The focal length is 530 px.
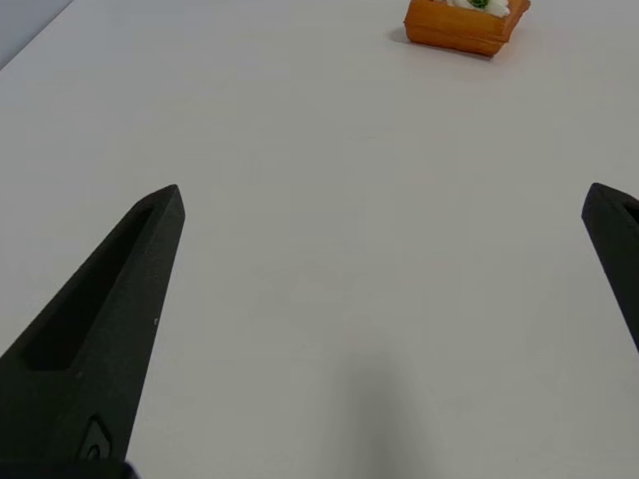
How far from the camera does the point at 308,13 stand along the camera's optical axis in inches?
19.19

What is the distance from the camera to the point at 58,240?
0.897ft

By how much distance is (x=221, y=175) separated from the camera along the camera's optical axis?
30.8 cm

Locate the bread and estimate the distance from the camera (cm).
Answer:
(467,13), 39.2 cm

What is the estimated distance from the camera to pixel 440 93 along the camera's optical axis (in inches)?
14.61

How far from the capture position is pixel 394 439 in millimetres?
191

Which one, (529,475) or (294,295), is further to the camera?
(294,295)

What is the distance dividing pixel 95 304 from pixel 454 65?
37.4cm

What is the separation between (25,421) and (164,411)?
0.143m

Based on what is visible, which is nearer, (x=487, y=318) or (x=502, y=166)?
(x=487, y=318)

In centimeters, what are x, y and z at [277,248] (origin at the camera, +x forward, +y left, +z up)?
(26.3, 2.0, -0.4)

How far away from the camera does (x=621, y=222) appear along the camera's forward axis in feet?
0.329

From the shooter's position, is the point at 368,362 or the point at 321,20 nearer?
the point at 368,362

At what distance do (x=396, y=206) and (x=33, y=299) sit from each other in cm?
18.0

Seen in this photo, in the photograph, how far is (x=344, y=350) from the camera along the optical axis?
219 mm

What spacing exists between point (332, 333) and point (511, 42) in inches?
13.01

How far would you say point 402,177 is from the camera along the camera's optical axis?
0.301 metres

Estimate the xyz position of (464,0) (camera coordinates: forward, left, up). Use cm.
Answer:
(39.4, -11.1, 18.3)
